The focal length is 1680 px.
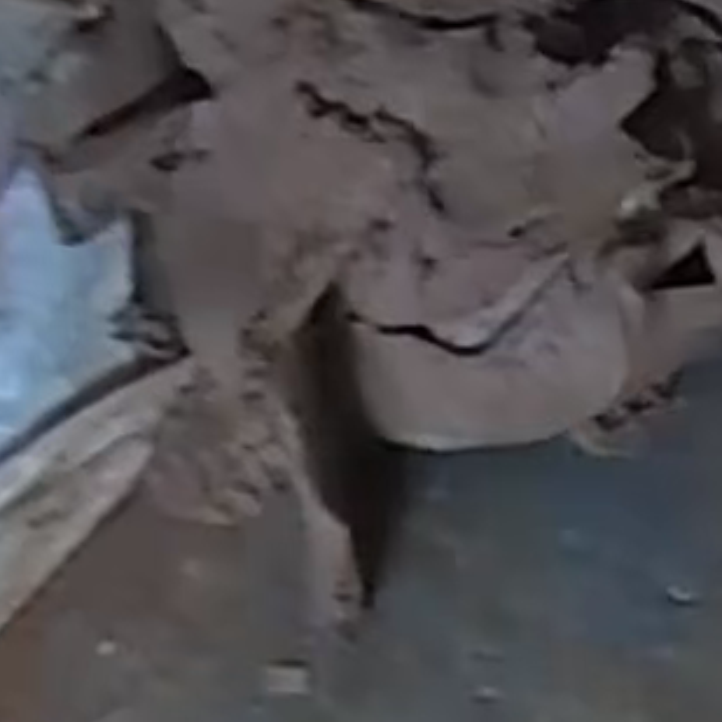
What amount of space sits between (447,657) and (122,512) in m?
0.125

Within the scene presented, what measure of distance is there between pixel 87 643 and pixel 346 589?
0.088m

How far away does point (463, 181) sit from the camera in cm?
48.2

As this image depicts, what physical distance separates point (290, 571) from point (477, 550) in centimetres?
6.2

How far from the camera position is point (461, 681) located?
1.761 ft

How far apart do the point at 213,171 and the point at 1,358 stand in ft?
0.317

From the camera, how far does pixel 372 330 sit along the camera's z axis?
51.9 centimetres

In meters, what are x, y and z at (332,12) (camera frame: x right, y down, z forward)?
(-0.007, -0.089, 0.436)

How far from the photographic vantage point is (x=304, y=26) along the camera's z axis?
1.482ft

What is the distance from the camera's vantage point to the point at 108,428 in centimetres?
59.0

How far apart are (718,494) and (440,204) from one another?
0.151 m

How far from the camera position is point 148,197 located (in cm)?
56.4

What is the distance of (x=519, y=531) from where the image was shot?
0.563 meters

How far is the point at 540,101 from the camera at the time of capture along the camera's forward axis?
0.459 meters

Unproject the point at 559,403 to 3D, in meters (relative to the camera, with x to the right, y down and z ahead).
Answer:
(0.060, 0.013, 0.504)

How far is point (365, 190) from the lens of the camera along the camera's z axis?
0.472m

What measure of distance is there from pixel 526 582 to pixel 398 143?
0.165 metres

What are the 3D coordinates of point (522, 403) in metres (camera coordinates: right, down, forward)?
(0.049, 0.013, 0.506)
